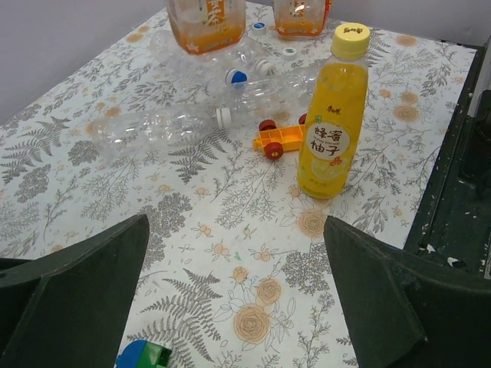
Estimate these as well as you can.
1. If this photo were rotated 90 degrees clockwise, would the yellow bottle @ [334, 115] be above or below the white cap @ [224, 118]?
Below.
2. Splitting the image with a vertical line between the yellow bottle @ [334, 115] and the orange bottle @ [205, 26], is the orange bottle @ [205, 26] in the left or right part?
Left.
3. A rope from the camera is just long enough to reach the yellow bottle @ [334, 115]. Would it reach the white cap @ [224, 118] too?
No.
